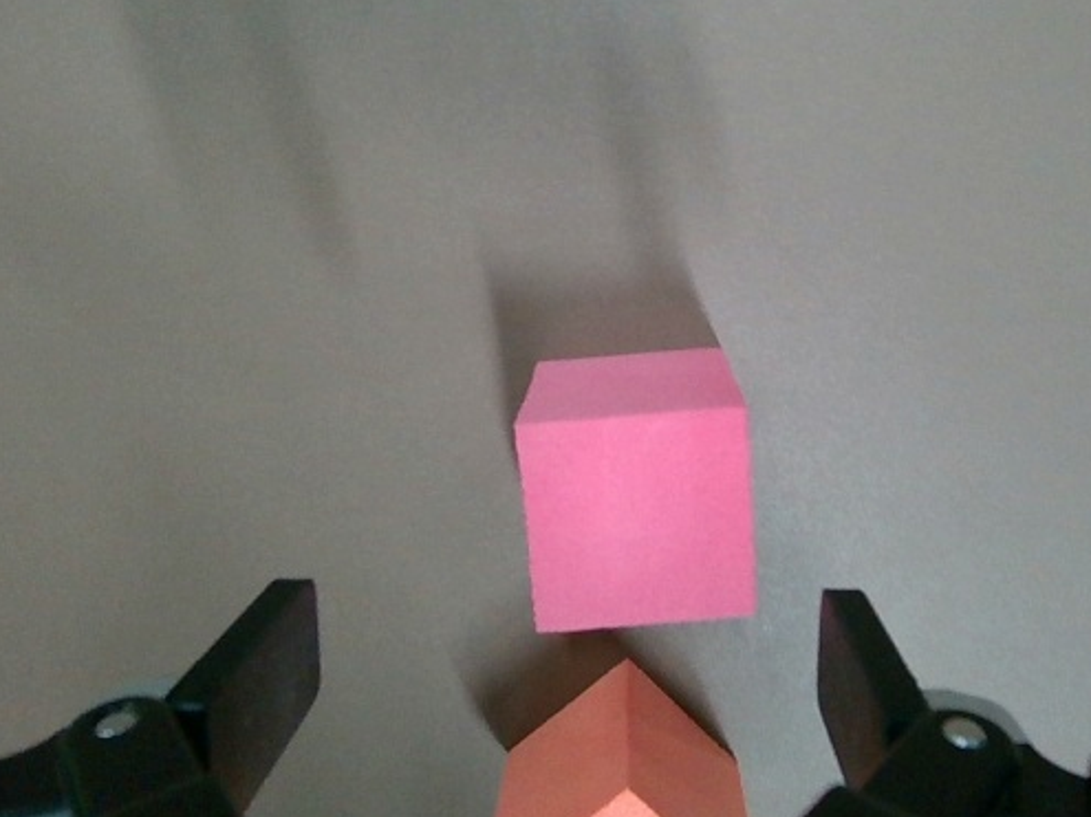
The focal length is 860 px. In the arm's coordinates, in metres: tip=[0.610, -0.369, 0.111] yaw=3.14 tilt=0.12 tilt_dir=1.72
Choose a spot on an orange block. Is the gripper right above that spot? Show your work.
Orange block: pixel (620, 760)
Spot straight below the gripper: (579, 503)
Gap right in the image ≈ 0.008 m
Gap up in the image ≈ -0.090 m
Image right, in the arm's axes = (cos(yaw), sin(yaw)) = (cos(3.14), sin(3.14)) = (-1.000, 0.002)
Image up, in the arm's axes = (-sin(yaw), cos(yaw)) = (-0.002, -1.000)
Move = gap right × image right + gap up × image up = 0.008 × (-1.000, 0.002) + (-0.090) × (-0.002, -1.000) = (-0.008, 0.090) m
Goal = tip + move = (0.610, -0.369) + (-0.008, 0.090) = (0.602, -0.279) m
Length of the move = √((-0.008)² + 0.090²) = 0.090 m
Lined up (within 0.02 m)? 0.090 ≥ 0.02, so no
